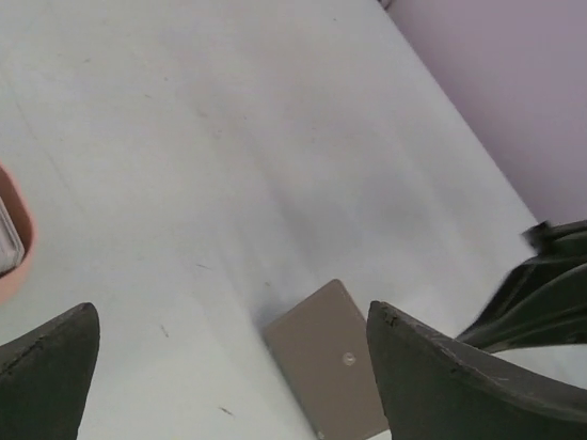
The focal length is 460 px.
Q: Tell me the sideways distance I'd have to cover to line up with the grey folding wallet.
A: Approximately 5.8 centimeters right.
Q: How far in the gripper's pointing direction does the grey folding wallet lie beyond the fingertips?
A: About 8.5 centimeters along the axis.
